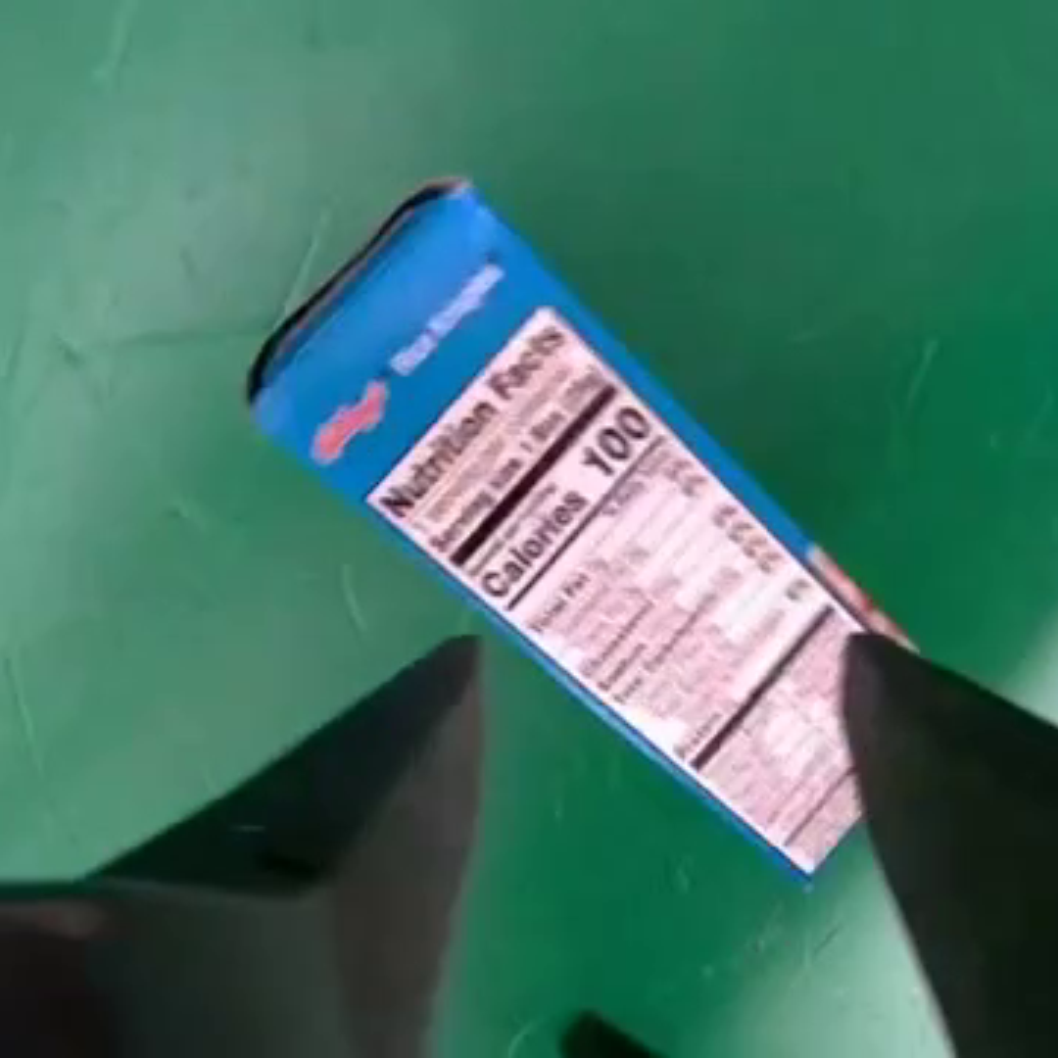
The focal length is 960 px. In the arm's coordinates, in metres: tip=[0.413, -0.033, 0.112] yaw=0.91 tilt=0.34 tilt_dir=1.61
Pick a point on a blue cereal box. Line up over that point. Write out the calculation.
Blue cereal box: pixel (448, 386)
Where the gripper would land: (612, 619)
Offset right in the image: about -0.024 m
Offset up in the image: about 0.034 m
Image right, in the arm's axes = (cos(yaw), sin(yaw)) = (cos(0.91), sin(0.91)) = (0.614, 0.790)
Image up, in the arm's axes = (-sin(yaw), cos(yaw)) = (-0.790, 0.614)
Move = offset right * image right + offset up * image up = -0.024 * (0.614, 0.790) + 0.034 * (-0.790, 0.614) = (-0.042, 0.002) m
New position = tip + move = (0.413, -0.033) + (-0.042, 0.002) = (0.371, -0.031) m
Distance to move = sqrt((-0.042)^2 + 0.002^2) = 0.042 m
Already lined up (within 0.02 m)? 0.042 >= 0.02, so no
